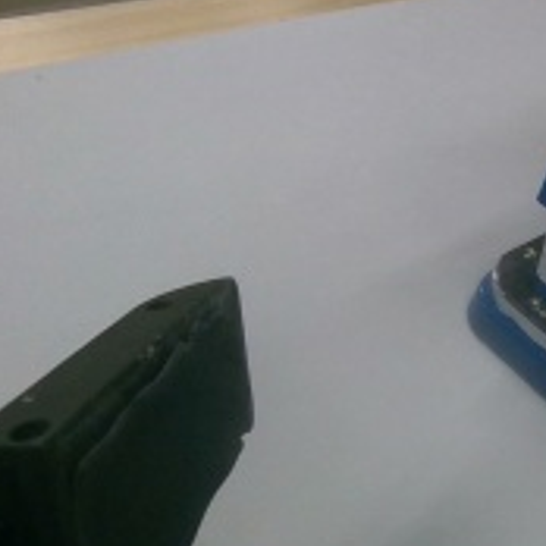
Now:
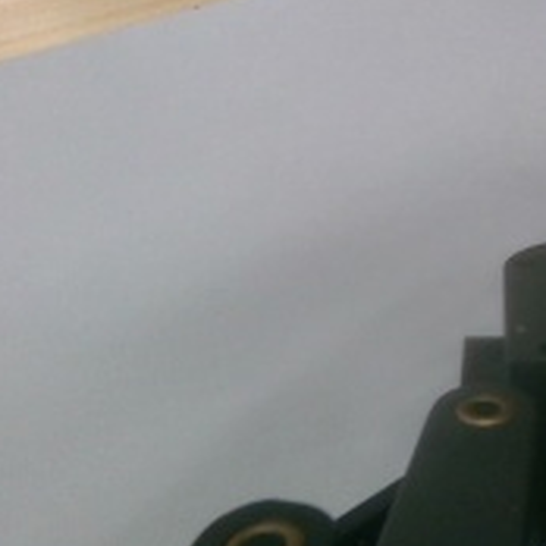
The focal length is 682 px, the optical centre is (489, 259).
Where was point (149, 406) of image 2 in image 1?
[282, 264]
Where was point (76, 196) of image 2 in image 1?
[210, 138]
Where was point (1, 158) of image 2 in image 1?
[150, 110]
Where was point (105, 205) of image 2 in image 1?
[231, 145]
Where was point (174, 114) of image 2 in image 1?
[273, 92]
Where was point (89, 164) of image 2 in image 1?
[215, 119]
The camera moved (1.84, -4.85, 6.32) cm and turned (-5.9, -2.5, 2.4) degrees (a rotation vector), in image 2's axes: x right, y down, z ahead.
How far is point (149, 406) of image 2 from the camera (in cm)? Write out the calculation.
Match in image 1: (282, 264)
Lens distortion: small
Without the rotation = (282, 264) rotated by (5.9, 2.5, -2.4) degrees = (312, 202)
Parallax in y = 202 − 406 = -204 px
Pixels from centre = 202 − 259 = -57 px
Depth = (focal length × move down − pixels from centre × move ahead) ÷ parallax = (682 × (-4.85) − (-57) × 6.32) ÷ (-204) = (-3307.7 − (-360.24)) ÷ (-204) = -2947.46 ÷ (-204) = 14.4 cm
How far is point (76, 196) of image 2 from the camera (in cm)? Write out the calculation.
Match in image 1: (210, 138)
Lens distortion: small
Without the rotation = (210, 138) rotated by (5.9, 2.5, -2.4) degrees = (232, 78)
Parallax in x = 232 − 76 = 156 px
Pixels from centre = 232 − 489 = -257 px
Depth = (focal length × move right − pixels from centre × move ahead) ÷ parallax = (682 × 1.84 − (-257) × 6.32) ÷ 156 = (1254.88 − (-1624.24)) ÷ 156 = 2879.12 ÷ 156 = 18.5 cm
